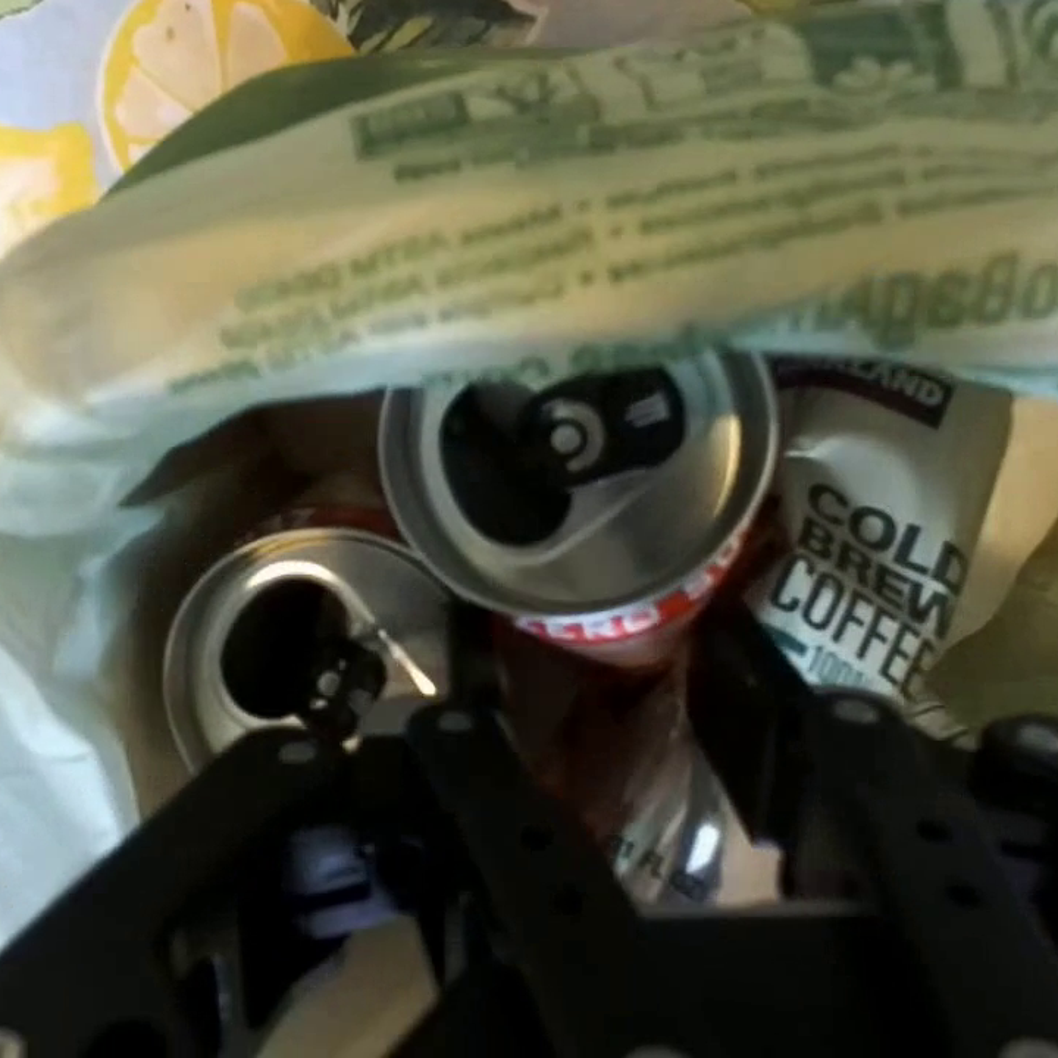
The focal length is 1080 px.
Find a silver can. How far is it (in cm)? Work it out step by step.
Position in the image: (578, 487)
Opposite edges: (410, 543), (761, 500)
Span in the image = √((761 − 410)² + (543 − 500)²) = 354 px
Physical span ≈ 4.3 cm
Depth = focal length × physical span ÷ span in the image = 1080 × 4.3 ÷ 354 = 13.1 cm
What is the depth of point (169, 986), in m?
0.087
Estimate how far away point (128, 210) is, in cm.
10.4
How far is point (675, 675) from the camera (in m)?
0.161
